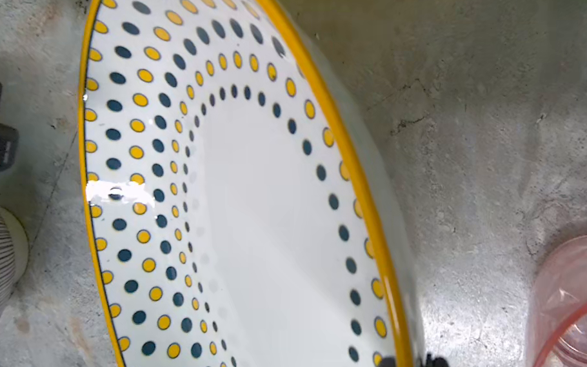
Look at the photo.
### Give me the depth of the spot at x=350, y=255. Round it.
14 cm

### What is the distance between the camera and the spot at x=555, y=116? Round it.
18 cm

### Tell me the distance from the viewpoint to the spot at x=570, y=106. Round it.
18 cm

### Range to the spot at x=308, y=165? Round it.
15 cm

